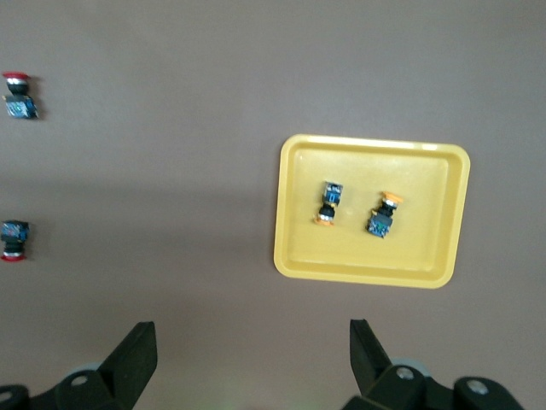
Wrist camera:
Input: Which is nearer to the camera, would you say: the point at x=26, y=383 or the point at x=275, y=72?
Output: The point at x=275, y=72.
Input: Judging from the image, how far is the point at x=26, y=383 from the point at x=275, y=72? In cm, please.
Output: Approximately 84.5 centimetres.
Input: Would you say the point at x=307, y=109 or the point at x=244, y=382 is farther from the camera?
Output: The point at x=244, y=382.
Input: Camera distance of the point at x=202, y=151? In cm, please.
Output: Approximately 62.2 centimetres.
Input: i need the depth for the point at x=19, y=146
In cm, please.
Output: Approximately 63.8 centimetres.
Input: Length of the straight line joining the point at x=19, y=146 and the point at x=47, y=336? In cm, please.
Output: Approximately 40.0 centimetres.
